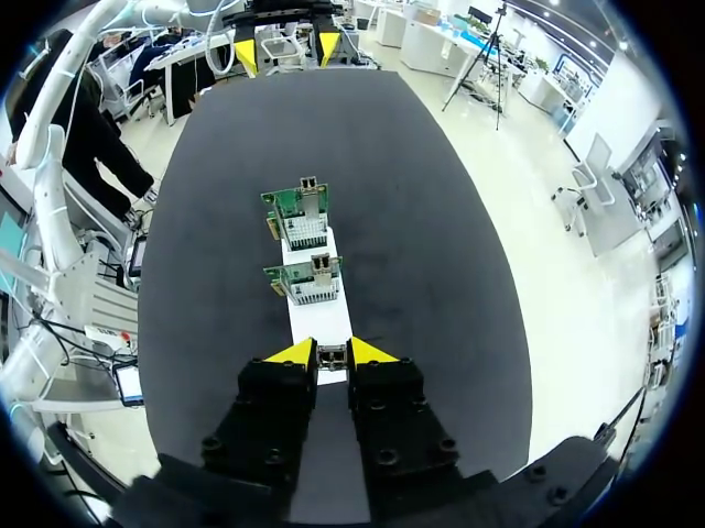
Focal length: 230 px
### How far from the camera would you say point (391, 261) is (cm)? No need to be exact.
The camera is 35 cm from point (391, 261).

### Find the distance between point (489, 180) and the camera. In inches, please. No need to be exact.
It's roughly 57 in from the lens.

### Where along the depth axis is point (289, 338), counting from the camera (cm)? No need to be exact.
30 cm from the camera.

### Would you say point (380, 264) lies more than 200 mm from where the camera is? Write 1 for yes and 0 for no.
1

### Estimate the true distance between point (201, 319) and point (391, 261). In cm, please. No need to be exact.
Roughly 30 cm in a straight line.

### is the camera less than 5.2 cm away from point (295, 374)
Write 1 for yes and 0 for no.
0

